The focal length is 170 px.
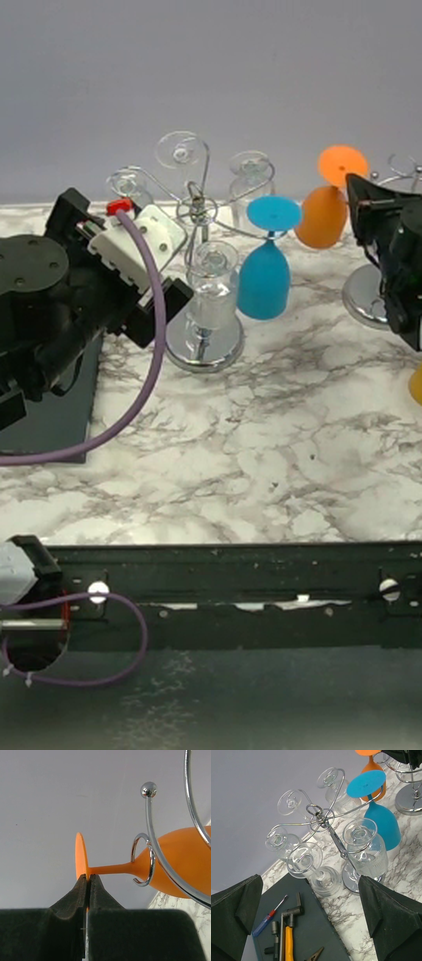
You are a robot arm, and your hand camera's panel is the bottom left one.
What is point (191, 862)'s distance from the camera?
6.26 inches

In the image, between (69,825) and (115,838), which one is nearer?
(69,825)

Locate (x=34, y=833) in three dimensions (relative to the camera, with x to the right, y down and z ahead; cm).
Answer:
(-19.5, -6.1, 46.6)

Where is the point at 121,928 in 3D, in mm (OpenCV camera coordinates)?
(3, 13, 31)

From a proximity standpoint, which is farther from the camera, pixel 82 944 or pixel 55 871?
pixel 55 871

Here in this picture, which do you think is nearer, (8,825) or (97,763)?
(97,763)

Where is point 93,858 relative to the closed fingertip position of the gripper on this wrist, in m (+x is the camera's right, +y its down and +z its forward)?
(-0.030, -0.011, 0.419)

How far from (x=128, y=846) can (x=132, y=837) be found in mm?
40

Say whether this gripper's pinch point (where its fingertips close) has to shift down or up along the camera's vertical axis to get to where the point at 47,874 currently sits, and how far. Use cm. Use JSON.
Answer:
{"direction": "down", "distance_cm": 5.2}

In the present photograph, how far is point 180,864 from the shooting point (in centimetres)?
16.1

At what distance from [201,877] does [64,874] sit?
528 mm

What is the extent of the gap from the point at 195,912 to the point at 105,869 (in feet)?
1.423

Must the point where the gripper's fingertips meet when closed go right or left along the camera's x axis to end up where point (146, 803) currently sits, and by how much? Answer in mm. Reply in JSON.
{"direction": "right", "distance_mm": 46}

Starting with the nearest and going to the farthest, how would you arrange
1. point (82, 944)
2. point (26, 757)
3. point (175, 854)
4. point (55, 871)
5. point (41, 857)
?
point (82, 944) < point (175, 854) < point (26, 757) < point (41, 857) < point (55, 871)

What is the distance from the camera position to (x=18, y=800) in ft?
1.264

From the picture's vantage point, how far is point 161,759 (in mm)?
335

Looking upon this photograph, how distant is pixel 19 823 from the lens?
1.428 feet

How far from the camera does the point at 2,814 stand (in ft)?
1.341

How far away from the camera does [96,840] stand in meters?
0.505

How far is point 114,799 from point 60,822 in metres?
0.152

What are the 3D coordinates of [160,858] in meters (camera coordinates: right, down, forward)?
(0.038, 0.002, 0.121)

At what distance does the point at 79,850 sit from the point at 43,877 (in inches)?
20.49

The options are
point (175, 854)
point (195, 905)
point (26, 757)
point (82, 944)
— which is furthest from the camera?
point (195, 905)

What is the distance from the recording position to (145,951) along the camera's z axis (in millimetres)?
29

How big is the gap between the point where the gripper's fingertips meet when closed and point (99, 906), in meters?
0.068

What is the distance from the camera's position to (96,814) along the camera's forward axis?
1.409 ft

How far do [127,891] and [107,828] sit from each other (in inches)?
14.93
